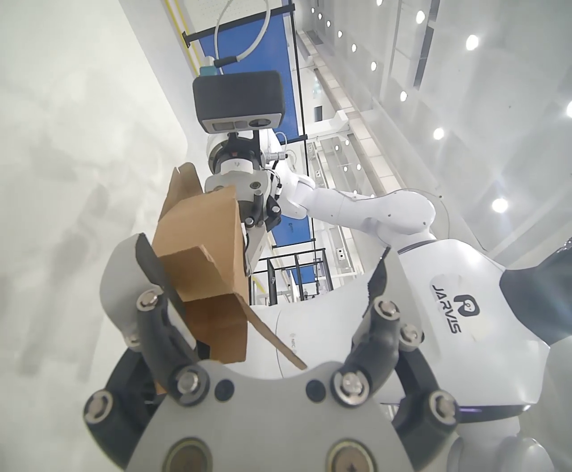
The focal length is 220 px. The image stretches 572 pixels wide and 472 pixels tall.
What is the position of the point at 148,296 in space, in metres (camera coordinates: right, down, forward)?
(-0.048, 0.022, 0.082)

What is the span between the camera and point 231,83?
15.2 centimetres

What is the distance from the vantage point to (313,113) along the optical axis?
584.1 centimetres

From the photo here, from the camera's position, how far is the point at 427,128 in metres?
4.089

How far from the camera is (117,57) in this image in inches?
13.00

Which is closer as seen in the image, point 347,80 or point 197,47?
point 197,47

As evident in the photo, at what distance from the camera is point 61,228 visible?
0.217 meters

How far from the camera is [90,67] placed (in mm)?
273

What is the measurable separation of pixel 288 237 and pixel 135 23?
12.869ft

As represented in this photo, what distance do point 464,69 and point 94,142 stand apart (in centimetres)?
501.8

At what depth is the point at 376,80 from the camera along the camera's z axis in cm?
490.2

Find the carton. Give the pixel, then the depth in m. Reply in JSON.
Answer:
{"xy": [201, 268], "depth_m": 0.112}

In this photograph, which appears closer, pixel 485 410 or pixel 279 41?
pixel 485 410

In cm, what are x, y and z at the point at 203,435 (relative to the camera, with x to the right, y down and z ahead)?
(-1.6, 4.6, 4.8)

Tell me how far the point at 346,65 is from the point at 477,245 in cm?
549.6

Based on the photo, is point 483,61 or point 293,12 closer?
point 293,12

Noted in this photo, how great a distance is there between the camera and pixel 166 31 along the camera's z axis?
1.829m

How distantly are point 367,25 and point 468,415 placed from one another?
22.721 ft
